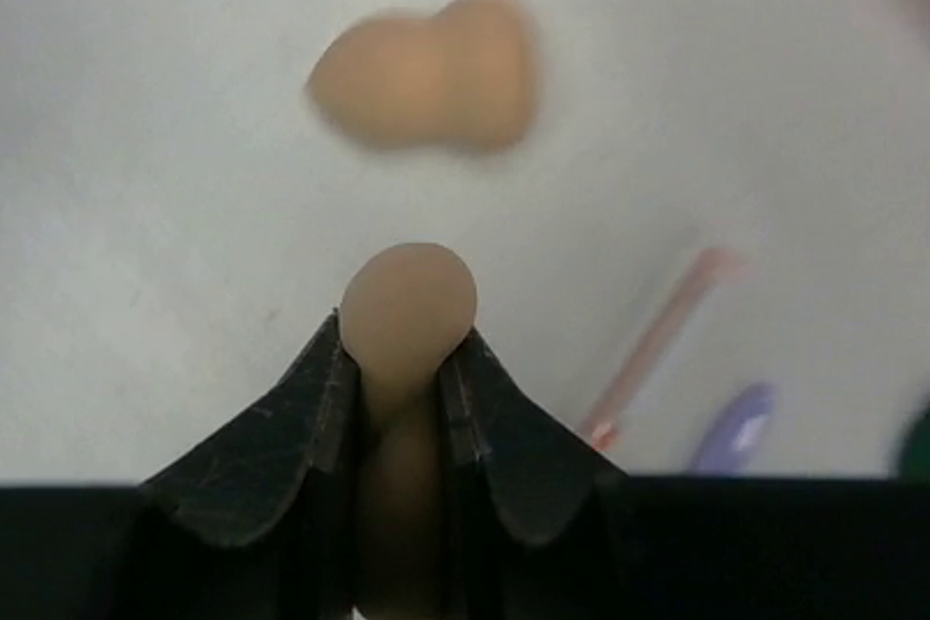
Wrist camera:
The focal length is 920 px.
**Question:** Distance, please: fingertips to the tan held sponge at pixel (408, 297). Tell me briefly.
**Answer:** Close to 2.7 cm.

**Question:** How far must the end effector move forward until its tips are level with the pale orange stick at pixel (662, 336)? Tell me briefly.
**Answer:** Around 5.3 cm to go.

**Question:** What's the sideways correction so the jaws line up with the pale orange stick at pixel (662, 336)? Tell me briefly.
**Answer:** From here, 7.1 cm to the right.

